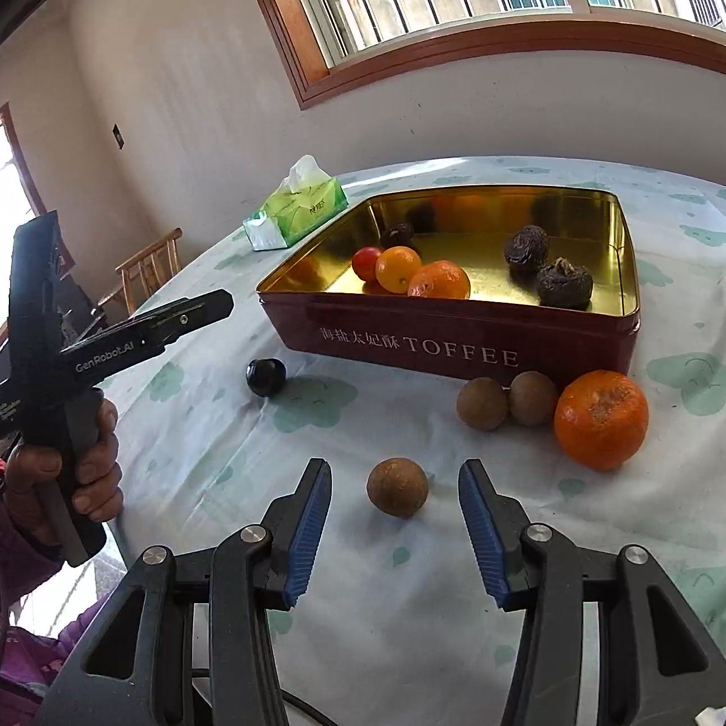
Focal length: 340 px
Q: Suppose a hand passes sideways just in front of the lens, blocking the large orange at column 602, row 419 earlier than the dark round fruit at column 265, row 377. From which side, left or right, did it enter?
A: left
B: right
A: B
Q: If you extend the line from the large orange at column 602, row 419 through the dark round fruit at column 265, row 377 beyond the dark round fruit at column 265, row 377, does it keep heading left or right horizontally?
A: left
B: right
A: A
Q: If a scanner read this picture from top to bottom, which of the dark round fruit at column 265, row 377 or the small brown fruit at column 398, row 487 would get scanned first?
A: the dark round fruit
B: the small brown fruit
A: A
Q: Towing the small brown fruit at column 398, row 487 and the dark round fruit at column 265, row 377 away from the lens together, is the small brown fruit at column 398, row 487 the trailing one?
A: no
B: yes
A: B
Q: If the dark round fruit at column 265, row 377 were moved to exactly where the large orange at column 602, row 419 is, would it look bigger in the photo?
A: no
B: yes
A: B
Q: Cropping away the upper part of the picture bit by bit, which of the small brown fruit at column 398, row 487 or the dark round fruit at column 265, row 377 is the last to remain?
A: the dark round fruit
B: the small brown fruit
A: B
